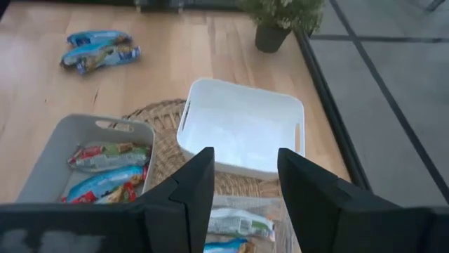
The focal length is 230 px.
gripper-frame in-plane gripper move to the grey bin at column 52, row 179:
25.5 cm to the left / 12.7 cm down
range to the white tray at column 240, row 119 from gripper tips:
35.1 cm
forward gap from the jaw tips along the approach axis to the grey bin:
17.6 cm
